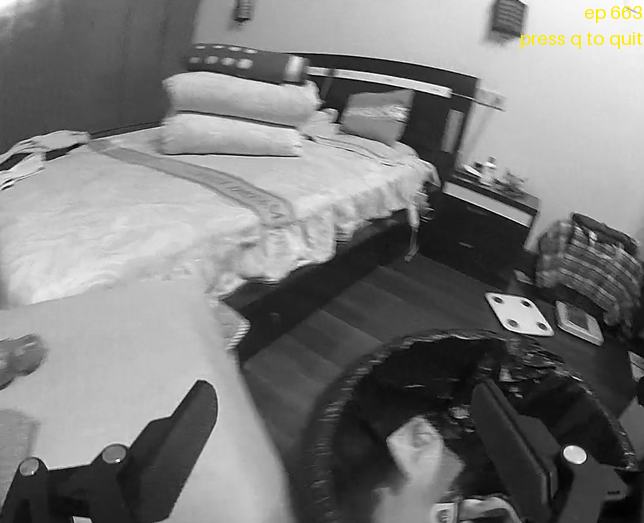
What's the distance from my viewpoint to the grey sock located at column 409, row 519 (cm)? 25.0
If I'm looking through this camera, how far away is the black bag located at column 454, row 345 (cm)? 35.9
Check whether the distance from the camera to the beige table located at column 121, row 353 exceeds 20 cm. yes
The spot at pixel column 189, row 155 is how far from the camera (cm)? 127.1
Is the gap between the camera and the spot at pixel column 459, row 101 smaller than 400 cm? yes
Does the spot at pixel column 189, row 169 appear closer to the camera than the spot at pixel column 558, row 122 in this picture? yes
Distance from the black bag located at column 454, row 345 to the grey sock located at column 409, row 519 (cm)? 20.0
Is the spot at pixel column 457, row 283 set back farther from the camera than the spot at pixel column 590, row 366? yes
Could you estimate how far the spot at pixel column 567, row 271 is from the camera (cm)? 141.3
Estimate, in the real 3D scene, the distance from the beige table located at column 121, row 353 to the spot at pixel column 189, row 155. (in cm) 114.6
